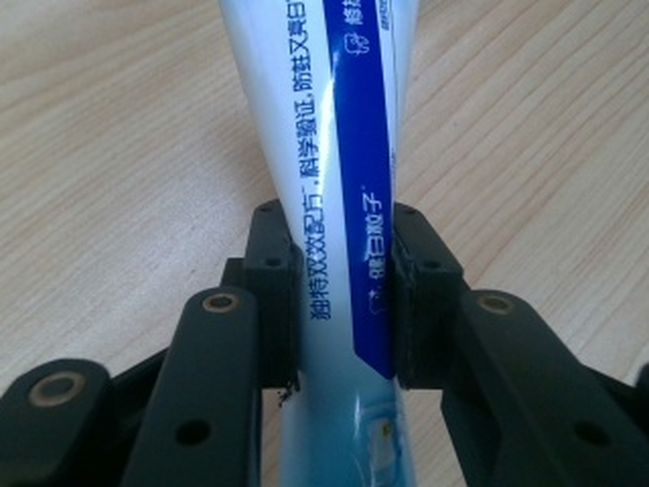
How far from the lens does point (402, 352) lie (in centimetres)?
8.8

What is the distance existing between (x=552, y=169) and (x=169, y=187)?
155 millimetres

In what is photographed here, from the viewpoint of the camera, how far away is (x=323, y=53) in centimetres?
8.6

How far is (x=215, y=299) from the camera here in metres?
0.077

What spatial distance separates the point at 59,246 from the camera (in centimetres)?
15.0

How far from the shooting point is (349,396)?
88 mm

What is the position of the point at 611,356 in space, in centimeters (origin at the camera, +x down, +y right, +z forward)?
(4.4, 11.2, 17.6)

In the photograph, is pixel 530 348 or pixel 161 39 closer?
pixel 530 348

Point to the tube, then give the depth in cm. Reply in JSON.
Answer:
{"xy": [337, 122], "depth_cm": 8.7}

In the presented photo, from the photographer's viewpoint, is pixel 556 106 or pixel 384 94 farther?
pixel 556 106

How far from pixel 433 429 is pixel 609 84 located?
0.169m

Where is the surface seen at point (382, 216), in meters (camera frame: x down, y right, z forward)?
(-0.006, 0.012, 0.091)

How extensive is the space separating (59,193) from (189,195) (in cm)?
4.6

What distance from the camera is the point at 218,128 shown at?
0.168m

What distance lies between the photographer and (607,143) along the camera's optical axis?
0.637 feet

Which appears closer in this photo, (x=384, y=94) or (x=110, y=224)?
(x=384, y=94)

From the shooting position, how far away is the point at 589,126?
194mm

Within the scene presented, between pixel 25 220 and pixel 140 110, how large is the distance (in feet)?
0.187
